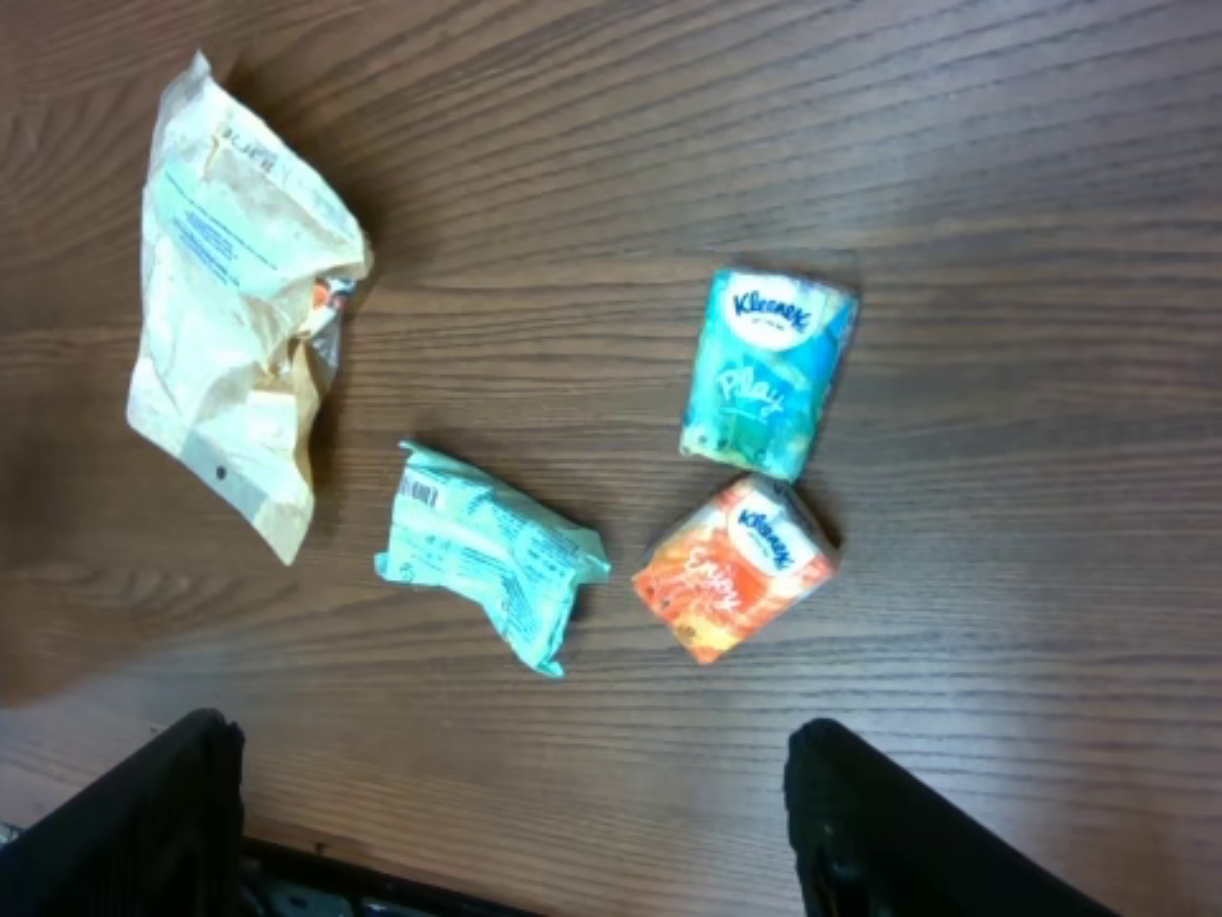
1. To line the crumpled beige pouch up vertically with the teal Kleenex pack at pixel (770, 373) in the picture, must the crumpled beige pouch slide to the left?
no
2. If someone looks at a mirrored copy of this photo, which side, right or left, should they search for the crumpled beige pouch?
right
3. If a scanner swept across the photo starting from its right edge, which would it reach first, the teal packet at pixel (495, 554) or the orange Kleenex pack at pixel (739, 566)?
the orange Kleenex pack
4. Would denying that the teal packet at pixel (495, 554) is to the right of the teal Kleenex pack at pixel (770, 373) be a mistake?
no
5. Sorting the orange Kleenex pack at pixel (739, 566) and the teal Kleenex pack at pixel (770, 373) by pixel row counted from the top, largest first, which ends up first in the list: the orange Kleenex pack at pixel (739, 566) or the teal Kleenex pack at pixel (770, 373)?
the orange Kleenex pack
